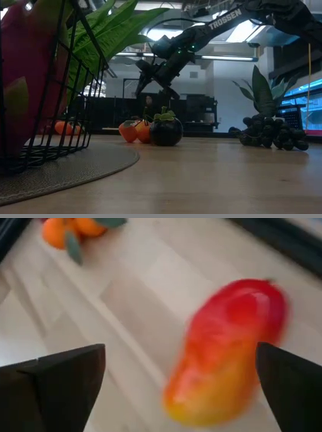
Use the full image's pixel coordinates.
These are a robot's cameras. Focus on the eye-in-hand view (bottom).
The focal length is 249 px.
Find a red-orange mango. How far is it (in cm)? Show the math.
Pixel: (226, 353)
Edge pixels: (190, 425), (259, 279)
Span in the image = sqrt((259 - 190)^2 + (425 - 279)^2) = 161 px
Physical span ≈ 11.3 cm
Distance from the camera = focal length * physical span / span in the image = 249 * 11.3 / 161 = 17.5 cm
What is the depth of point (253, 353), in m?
0.159
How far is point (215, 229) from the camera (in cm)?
23.0
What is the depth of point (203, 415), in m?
0.168
